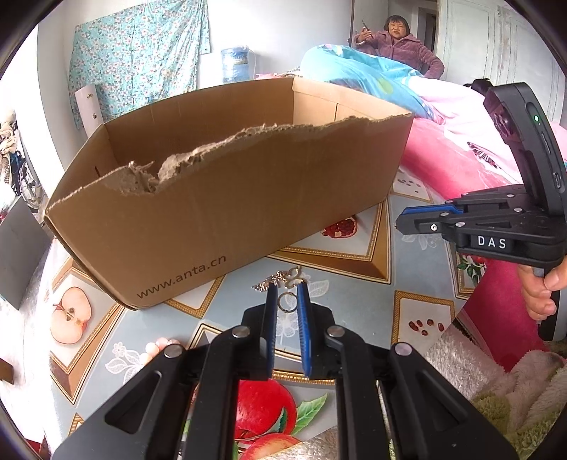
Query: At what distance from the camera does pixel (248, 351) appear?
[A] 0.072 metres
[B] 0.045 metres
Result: [A] 0.072 metres
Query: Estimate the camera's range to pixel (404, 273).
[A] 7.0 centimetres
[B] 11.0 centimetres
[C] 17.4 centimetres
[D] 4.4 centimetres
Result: [C] 17.4 centimetres
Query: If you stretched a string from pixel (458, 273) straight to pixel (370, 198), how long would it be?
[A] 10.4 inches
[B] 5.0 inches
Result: [B] 5.0 inches
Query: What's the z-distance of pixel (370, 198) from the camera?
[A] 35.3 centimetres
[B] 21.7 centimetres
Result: [B] 21.7 centimetres
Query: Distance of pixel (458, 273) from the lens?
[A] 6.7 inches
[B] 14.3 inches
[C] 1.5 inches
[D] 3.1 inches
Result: [A] 6.7 inches
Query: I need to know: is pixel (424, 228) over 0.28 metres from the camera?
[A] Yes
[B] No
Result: [B] No
